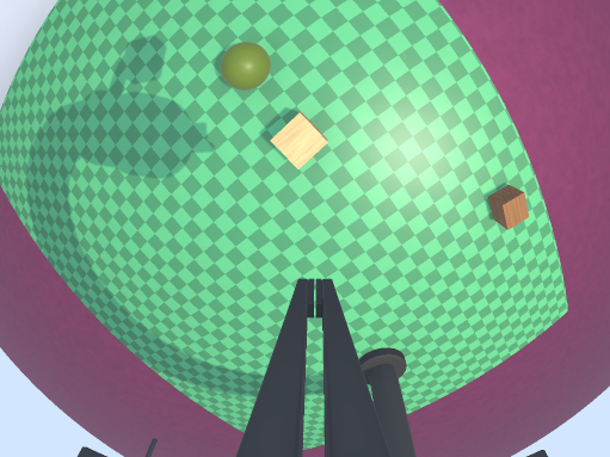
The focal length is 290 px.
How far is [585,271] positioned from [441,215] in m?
1.78

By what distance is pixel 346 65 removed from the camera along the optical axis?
30.3 centimetres

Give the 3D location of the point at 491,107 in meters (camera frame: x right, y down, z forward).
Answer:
(0.247, -0.156, 0.308)

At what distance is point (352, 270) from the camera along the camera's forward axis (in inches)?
16.04

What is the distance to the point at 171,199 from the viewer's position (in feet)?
1.25

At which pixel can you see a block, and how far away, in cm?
[300, 140], 29.9 cm

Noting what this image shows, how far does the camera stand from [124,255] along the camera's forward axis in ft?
1.39

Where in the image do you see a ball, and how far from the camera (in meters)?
(245, 66), 0.260 meters

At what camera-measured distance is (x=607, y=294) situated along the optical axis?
1267 mm

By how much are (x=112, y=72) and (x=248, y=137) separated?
0.771ft

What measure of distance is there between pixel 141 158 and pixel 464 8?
1.21 m

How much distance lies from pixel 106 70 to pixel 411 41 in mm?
418

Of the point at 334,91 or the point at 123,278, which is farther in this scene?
the point at 123,278

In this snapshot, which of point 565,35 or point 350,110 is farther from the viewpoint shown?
point 565,35

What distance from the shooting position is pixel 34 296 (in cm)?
150.2

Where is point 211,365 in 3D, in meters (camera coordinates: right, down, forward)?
(-0.181, 0.270, 0.508)

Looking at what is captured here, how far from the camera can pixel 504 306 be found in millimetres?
428

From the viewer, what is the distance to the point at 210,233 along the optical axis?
1.300ft

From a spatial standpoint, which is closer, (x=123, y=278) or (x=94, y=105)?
(x=94, y=105)
